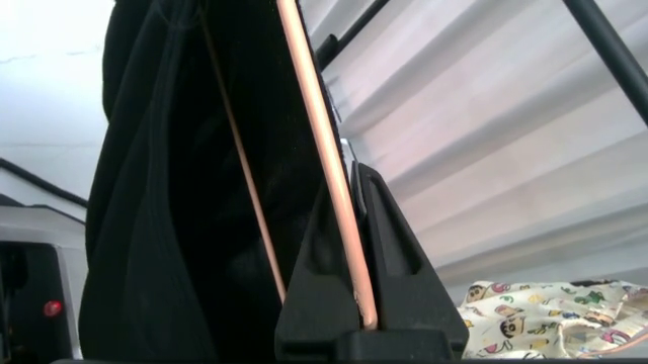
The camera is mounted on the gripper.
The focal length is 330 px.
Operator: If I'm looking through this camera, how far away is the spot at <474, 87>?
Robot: 115.8 centimetres.
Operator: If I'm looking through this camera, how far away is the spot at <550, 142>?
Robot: 99.2 centimetres.
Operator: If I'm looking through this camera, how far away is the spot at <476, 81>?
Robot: 115.3 centimetres.
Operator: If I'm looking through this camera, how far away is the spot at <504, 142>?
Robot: 109.6 centimetres.
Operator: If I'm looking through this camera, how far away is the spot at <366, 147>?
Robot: 161.3 centimetres.
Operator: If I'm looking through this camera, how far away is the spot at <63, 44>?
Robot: 111.1 centimetres.
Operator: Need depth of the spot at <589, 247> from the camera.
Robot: 93.9 centimetres.
